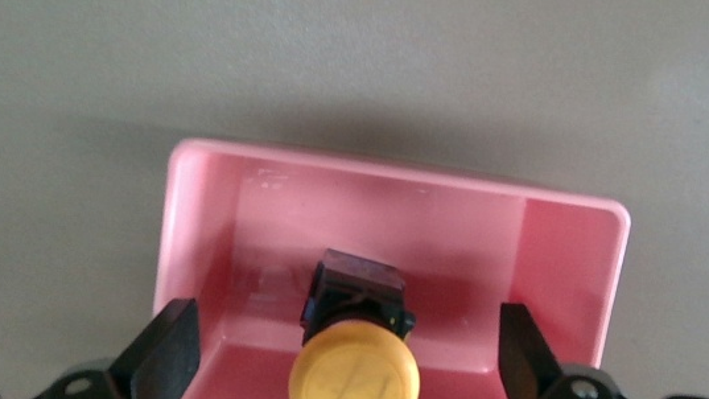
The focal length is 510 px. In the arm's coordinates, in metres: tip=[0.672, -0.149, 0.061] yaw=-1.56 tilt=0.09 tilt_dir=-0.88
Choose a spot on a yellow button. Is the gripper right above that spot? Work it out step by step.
Yellow button: pixel (355, 374)
Spot straight below the gripper: (353, 315)
Error right in the image ≈ 0.000 m
Error up in the image ≈ -0.012 m
Image right, in the arm's axes = (cos(yaw), sin(yaw)) = (cos(-1.56), sin(-1.56)) = (0.011, -1.000)
Image up, in the arm's axes = (-sin(yaw), cos(yaw)) = (1.000, 0.011)
Move = error right × image right + error up × image up = 0.000 × (0.011, -1.000) + (-0.012) × (1.000, 0.011) = (-0.012, 0.000) m
New position = tip + move = (0.672, -0.149) + (-0.012, 0.000) = (0.660, -0.149) m
Distance to move = √((-0.012)² + 0.000²) = 0.012 m
Lined up (within 0.02 m)? 0.012 < 0.02, so yes
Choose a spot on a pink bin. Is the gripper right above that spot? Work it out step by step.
Pink bin: pixel (254, 212)
Spot straight below the gripper: (353, 315)
Error right in the image ≈ -0.043 m
Error up in the image ≈ 0.020 m
Image right, in the arm's axes = (cos(yaw), sin(yaw)) = (cos(-1.56), sin(-1.56)) = (0.011, -1.000)
Image up, in the arm's axes = (-sin(yaw), cos(yaw)) = (1.000, 0.011)
Move = error right × image right + error up × image up = -0.043 × (0.011, -1.000) + 0.020 × (1.000, 0.011) = (0.020, 0.043) m
New position = tip + move = (0.672, -0.149) + (0.020, 0.043) = (0.692, -0.106) m
Distance to move = √(0.020² + 0.043²) = 0.047 m
Lined up (within 0.02 m)? 0.047 ≥ 0.02, so no
